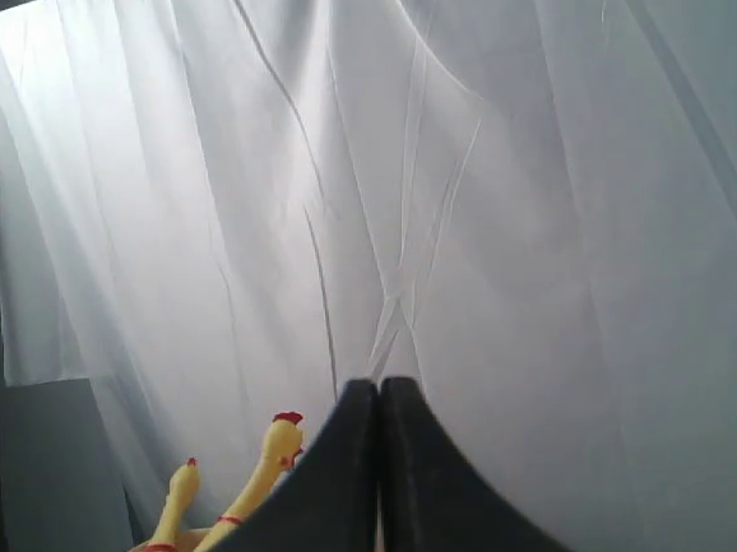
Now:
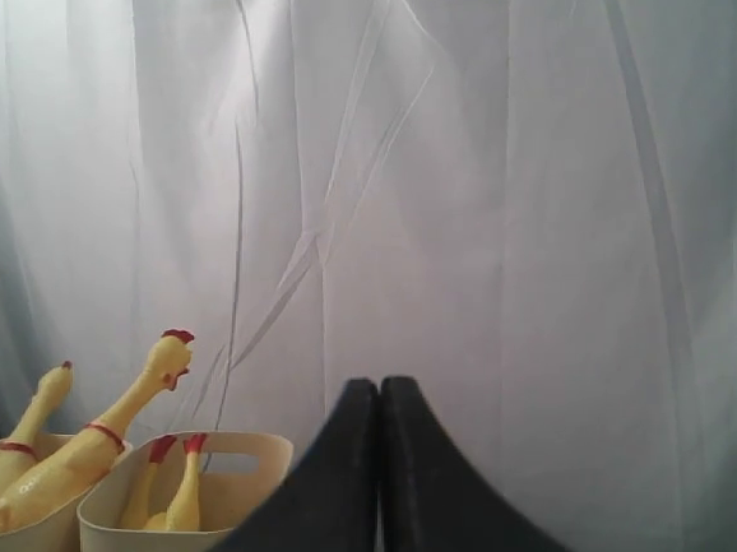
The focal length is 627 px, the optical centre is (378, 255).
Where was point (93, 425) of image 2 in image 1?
[225, 517]
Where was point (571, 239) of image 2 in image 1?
[655, 257]
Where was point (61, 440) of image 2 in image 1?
[199, 535]
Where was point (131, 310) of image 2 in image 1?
[241, 399]
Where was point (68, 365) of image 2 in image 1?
[193, 462]
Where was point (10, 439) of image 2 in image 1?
[153, 540]
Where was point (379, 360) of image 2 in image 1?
[483, 411]
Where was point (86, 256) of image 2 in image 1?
[192, 356]
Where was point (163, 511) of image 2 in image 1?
out of view
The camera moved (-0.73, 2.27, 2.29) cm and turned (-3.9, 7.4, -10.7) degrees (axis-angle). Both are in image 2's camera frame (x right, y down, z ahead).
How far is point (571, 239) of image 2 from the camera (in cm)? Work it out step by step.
Match in image 1: (655, 257)
Lens distortion: small
Without the rotation = (655, 257) rotated by (3.9, -7.4, 10.7) degrees = (562, 257)
Parallax in y = 257 - 239 = 18 px
Pixels from centre = 257 - 255 = 2 px
Depth = (focal length * move down - pixels from centre * move ahead) / parallax = (627 * 2.27 - 2 * 2.29) / 18 = (1423.29 - 4.58) / 18 = 1418.71 / 18 = 78.8 cm
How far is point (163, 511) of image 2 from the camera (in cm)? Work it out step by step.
Match in image 1: out of view, so can't triangulate
Depth by eye ≈ 69.3 cm
